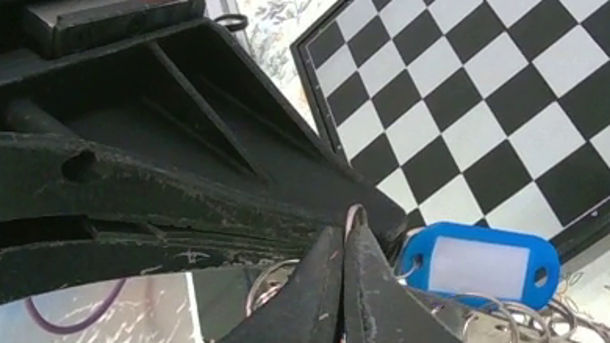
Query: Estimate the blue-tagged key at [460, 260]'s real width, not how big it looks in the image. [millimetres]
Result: 16 millimetres
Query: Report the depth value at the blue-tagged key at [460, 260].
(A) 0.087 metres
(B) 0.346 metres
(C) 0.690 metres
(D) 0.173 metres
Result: (D)
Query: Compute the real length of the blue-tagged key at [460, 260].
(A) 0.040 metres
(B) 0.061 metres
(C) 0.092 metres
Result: (A)
